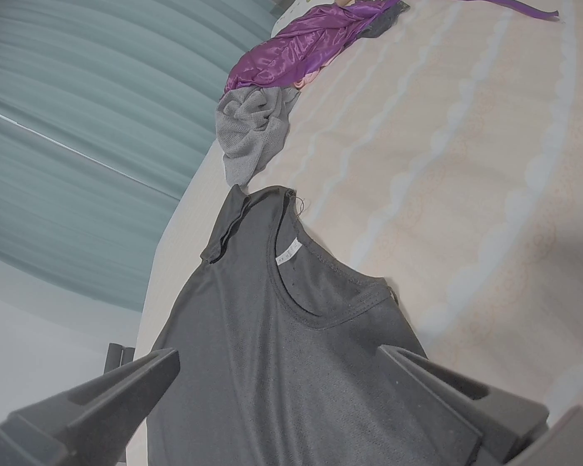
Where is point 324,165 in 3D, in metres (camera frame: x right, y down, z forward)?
(0.038, -0.077, 0.244)

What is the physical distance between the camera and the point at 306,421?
0.126m

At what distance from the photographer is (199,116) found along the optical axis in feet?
4.341

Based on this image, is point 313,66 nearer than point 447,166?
No

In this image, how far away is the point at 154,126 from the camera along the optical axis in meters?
1.243

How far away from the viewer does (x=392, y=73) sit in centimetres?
21.3

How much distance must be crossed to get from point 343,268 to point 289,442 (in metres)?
0.146

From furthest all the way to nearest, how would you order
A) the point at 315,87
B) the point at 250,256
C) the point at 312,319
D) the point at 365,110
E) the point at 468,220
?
the point at 315,87 → the point at 250,256 → the point at 365,110 → the point at 312,319 → the point at 468,220

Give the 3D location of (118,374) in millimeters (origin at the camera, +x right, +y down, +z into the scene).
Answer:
(-58, 48, 51)

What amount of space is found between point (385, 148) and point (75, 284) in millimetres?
2852

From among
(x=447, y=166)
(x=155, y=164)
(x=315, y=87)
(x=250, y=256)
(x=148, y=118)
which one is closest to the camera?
(x=447, y=166)

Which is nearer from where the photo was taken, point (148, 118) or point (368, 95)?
point (368, 95)

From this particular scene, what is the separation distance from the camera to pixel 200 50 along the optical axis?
108.3cm

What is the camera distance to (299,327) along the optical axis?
175 millimetres

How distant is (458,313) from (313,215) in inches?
6.17

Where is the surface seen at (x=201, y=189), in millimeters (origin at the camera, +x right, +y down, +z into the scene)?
(-352, -173, 802)

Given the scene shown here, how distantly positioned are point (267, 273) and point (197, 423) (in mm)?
241

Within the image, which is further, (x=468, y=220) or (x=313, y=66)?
(x=313, y=66)

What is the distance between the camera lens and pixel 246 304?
24.2cm

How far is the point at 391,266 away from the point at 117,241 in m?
2.197

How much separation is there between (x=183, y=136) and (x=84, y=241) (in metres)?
1.371

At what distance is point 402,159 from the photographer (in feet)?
0.542

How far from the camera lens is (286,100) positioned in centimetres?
40.1
